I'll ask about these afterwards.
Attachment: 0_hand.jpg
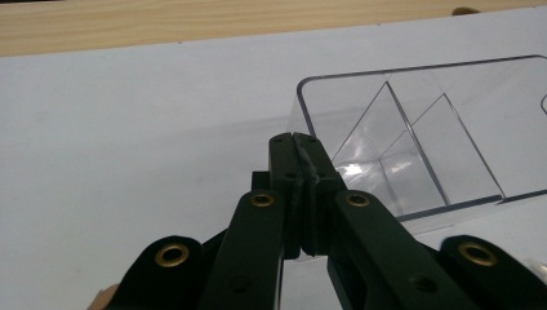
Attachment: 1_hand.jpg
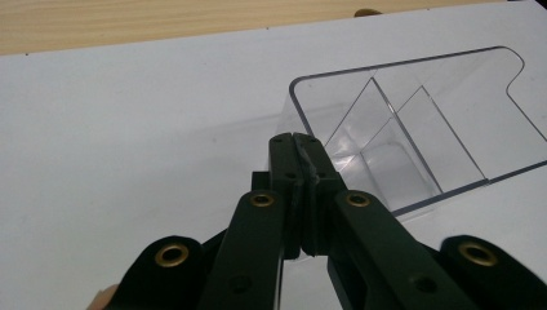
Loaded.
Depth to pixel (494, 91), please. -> 157 mm
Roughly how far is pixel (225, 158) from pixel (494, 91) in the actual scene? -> 171 mm
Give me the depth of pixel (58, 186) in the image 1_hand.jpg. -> 176 mm
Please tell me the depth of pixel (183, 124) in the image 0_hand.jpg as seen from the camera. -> 216 mm
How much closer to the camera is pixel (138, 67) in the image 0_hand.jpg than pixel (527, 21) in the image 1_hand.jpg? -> 114 mm
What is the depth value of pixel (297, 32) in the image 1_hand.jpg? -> 276 mm
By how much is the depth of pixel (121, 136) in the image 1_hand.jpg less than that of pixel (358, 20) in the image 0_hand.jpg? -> 124 mm
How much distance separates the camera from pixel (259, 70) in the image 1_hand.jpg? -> 247 mm
